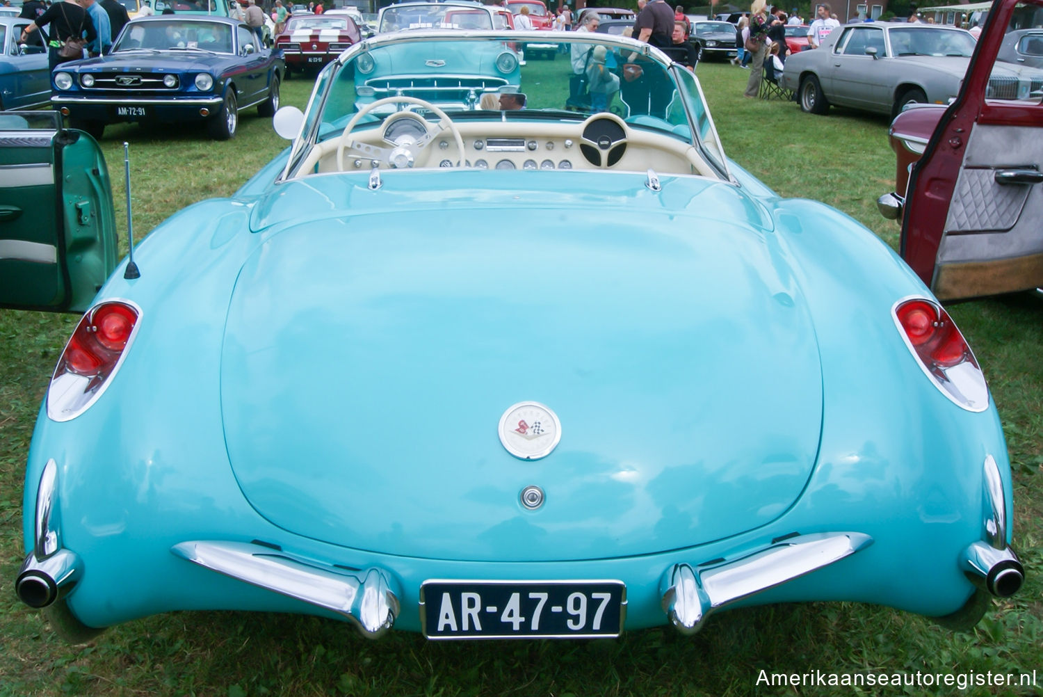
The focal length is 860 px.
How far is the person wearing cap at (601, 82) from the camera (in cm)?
362.1
